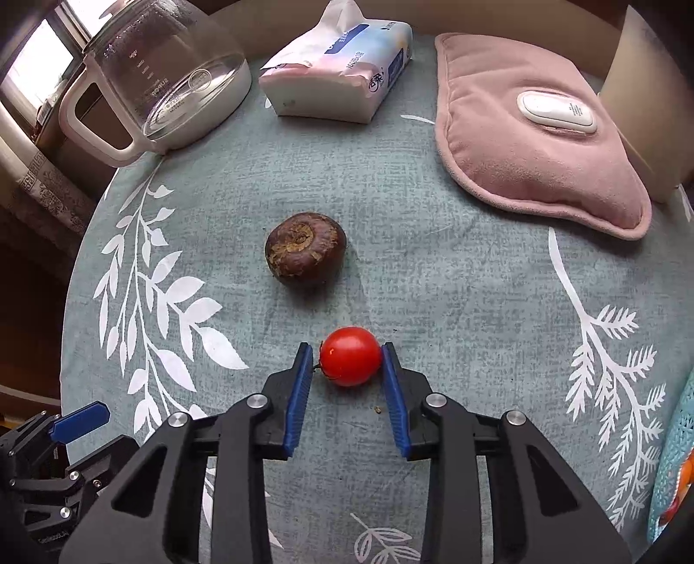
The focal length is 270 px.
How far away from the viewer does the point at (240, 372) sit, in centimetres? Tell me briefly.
In this image, the depth of the point at (240, 372) is roughly 14.0 cm.
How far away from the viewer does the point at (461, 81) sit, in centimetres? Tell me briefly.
In this image, the depth of the point at (461, 81) is roughly 14.1 cm.
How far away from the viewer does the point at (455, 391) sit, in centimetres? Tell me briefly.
In this image, the depth of the point at (455, 391) is roughly 11.3 cm.
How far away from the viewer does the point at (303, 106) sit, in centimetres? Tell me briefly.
In this image, the depth of the point at (303, 106) is roughly 17.5 cm.
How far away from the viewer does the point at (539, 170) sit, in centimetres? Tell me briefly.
In this image, the depth of the point at (539, 170) is roughly 11.0 cm.
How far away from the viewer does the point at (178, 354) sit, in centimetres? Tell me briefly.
In this image, the depth of the point at (178, 354) is roughly 15.1 cm.
